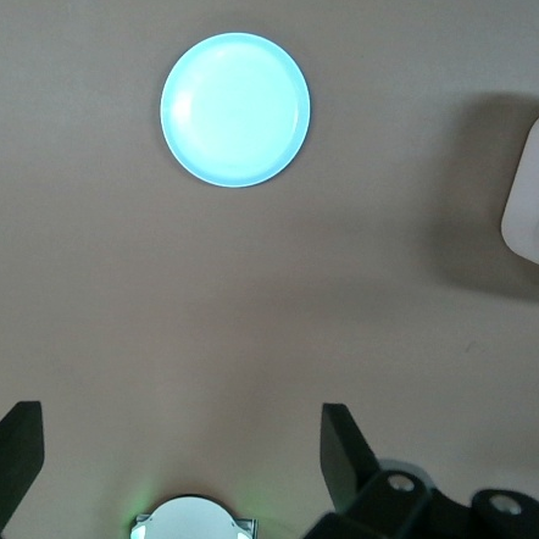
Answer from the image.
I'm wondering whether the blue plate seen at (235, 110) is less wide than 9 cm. no
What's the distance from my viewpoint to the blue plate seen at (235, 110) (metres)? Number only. 0.594
